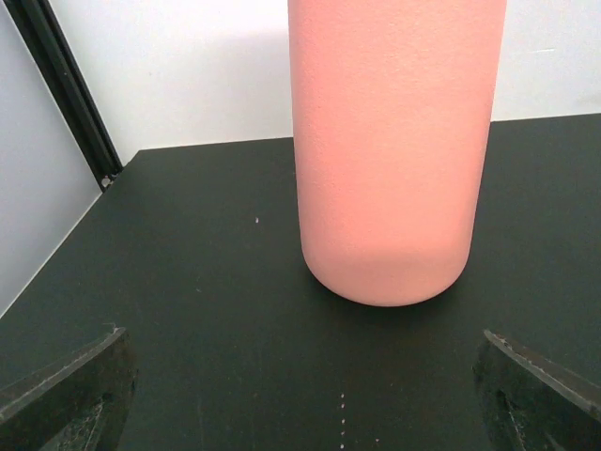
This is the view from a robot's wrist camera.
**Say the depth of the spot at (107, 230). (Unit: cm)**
36.2 cm

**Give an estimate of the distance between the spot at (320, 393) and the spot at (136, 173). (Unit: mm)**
364 mm

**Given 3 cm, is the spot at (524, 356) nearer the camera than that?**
no

